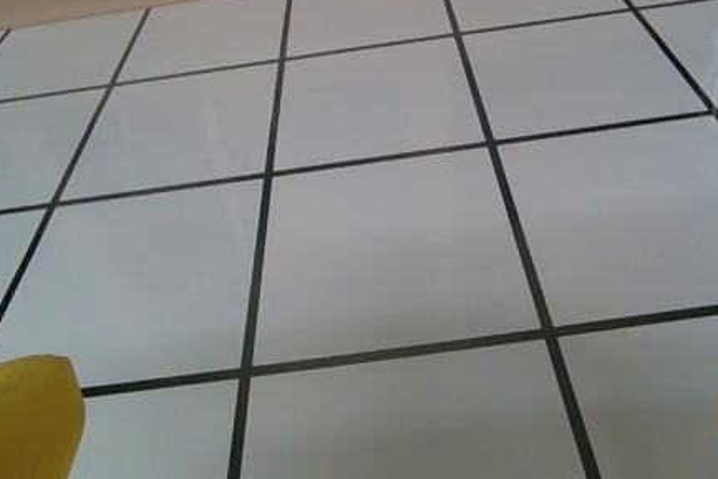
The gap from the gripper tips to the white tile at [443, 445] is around 109 millimeters.
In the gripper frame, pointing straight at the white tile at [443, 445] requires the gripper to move down.
